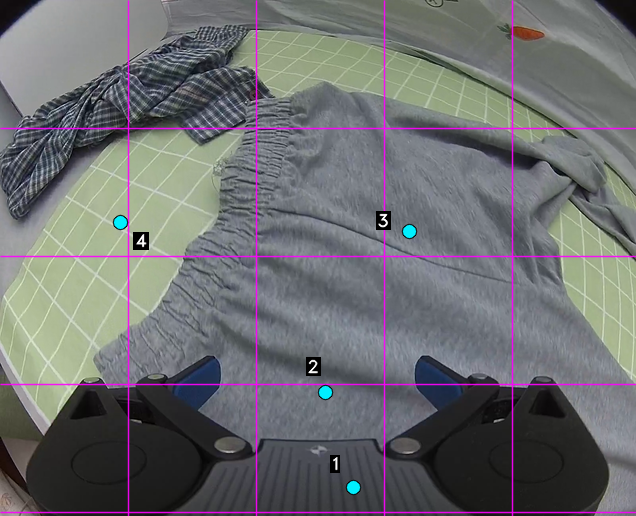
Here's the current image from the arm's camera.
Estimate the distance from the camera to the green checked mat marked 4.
22.1 cm

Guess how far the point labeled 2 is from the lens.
16.9 cm

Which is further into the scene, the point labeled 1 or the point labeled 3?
the point labeled 3

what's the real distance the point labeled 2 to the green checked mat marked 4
22.6 cm

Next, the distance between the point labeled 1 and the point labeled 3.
18.3 cm

